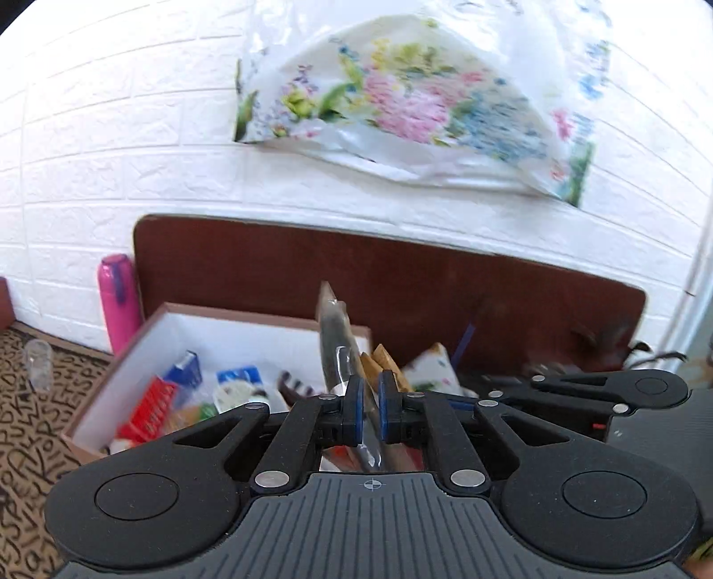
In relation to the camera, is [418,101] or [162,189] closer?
[418,101]

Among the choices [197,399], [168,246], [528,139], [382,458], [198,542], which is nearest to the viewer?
[198,542]

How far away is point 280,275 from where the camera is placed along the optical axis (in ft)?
1.410

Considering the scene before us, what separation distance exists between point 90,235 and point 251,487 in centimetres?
56.8

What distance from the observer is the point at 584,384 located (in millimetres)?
144

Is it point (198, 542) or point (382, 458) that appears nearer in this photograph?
point (198, 542)

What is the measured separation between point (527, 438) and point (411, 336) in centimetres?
39.6

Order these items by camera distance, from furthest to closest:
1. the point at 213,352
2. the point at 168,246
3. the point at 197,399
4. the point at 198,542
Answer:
the point at 213,352 → the point at 168,246 → the point at 197,399 → the point at 198,542

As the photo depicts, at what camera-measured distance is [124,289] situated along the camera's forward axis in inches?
15.23

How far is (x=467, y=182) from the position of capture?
0.391 m

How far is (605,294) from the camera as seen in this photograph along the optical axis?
0.460 meters

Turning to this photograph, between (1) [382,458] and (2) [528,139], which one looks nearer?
(1) [382,458]

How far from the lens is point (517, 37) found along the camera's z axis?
0.263 metres

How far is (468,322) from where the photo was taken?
46.7 cm

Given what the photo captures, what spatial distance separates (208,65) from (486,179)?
395mm

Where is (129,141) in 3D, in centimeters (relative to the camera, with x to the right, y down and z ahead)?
(-34.2, -22.9, 34.1)

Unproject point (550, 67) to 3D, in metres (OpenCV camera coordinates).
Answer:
(0.217, -0.284, 0.282)

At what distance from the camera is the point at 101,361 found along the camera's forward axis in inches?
17.74

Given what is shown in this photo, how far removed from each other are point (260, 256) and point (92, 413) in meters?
0.290

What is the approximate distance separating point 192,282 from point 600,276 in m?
0.631

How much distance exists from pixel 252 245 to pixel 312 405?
0.356 m

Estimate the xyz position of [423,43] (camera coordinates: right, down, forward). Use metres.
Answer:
(0.054, -0.261, 0.258)

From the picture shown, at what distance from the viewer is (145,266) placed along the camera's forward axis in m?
0.414
